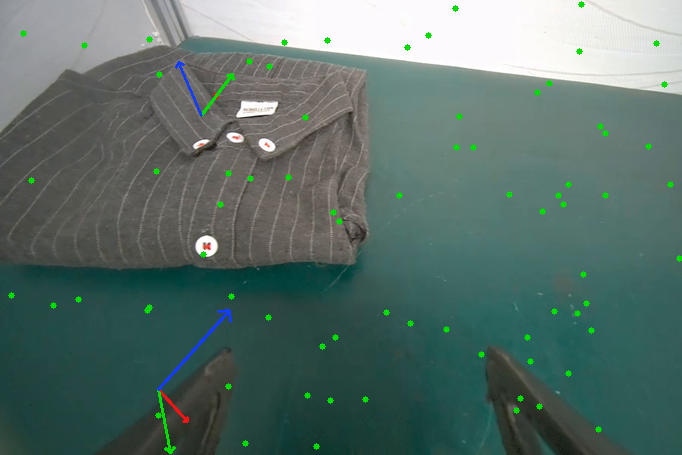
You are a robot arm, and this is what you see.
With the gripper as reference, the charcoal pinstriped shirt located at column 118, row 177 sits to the left.
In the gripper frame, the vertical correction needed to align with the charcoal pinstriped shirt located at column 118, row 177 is 38 millimetres up.
